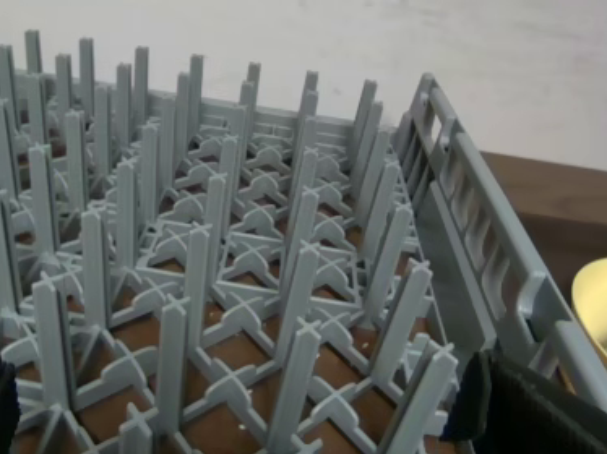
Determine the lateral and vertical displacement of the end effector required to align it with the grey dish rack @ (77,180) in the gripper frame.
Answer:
4.4 in left and 3.4 in down
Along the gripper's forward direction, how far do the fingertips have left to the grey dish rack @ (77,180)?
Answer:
Around 10.8 in
